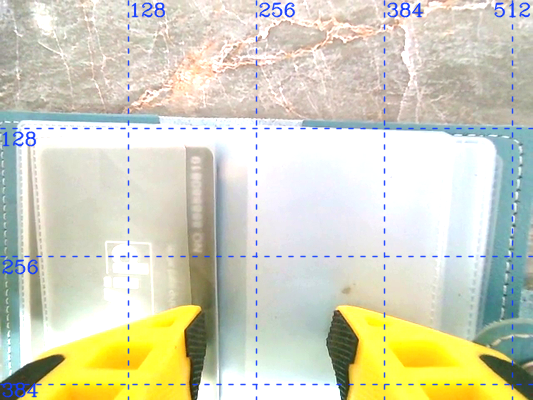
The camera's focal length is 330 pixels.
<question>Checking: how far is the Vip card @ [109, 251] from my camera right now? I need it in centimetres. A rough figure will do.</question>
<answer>10</answer>
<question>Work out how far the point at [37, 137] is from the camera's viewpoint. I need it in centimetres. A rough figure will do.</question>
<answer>10</answer>
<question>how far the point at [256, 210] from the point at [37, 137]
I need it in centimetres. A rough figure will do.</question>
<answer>8</answer>
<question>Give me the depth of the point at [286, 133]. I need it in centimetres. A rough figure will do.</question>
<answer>9</answer>
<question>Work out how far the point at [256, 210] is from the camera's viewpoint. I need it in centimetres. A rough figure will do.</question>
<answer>9</answer>
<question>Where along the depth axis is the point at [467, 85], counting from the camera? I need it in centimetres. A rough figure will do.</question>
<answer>9</answer>
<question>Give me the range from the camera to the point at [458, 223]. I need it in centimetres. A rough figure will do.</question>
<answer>8</answer>
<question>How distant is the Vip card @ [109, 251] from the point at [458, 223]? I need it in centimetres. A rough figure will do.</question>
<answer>10</answer>
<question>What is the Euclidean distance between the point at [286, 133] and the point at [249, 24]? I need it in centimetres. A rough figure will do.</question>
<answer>4</answer>
